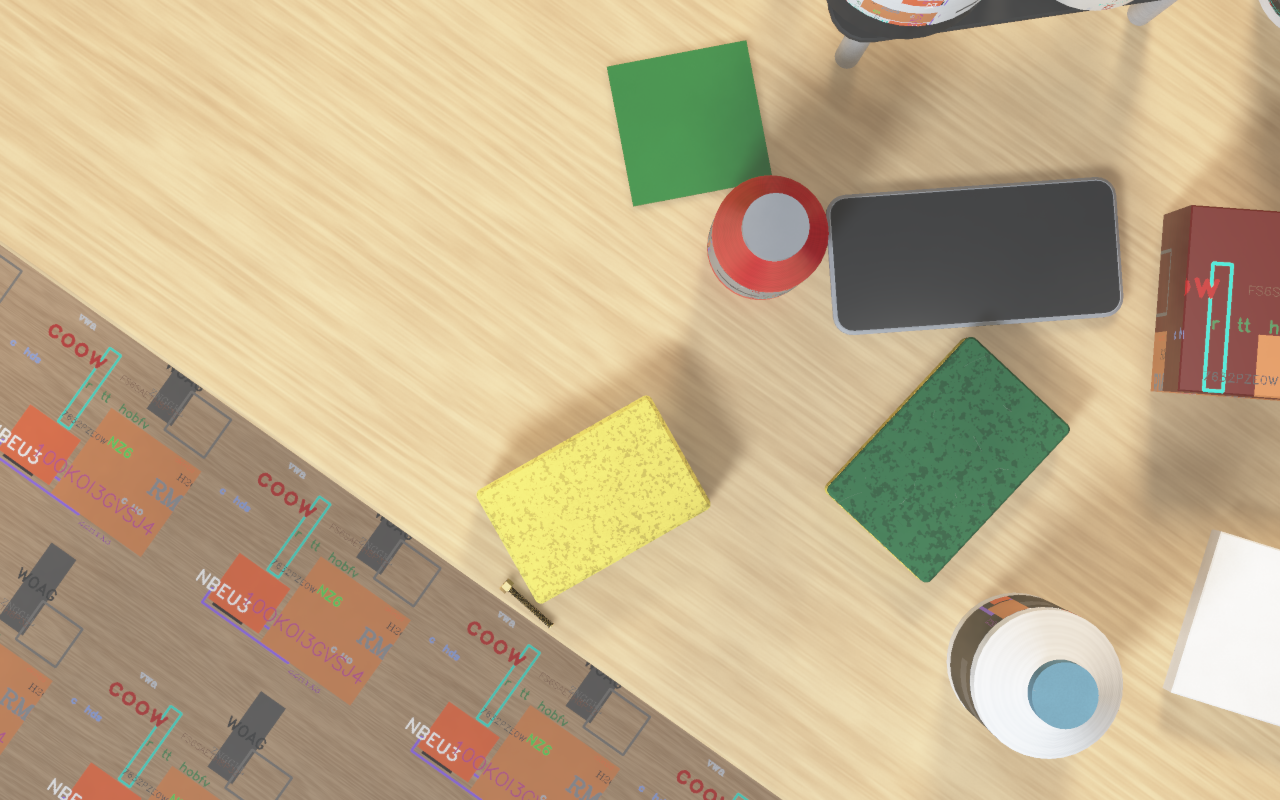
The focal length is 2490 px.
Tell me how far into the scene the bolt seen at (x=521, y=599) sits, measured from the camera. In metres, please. 1.26
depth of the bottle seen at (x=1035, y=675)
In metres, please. 1.12
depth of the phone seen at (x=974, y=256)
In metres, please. 1.26
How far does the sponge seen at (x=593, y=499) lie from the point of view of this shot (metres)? 1.23
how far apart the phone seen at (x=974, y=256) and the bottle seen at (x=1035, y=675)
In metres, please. 0.24
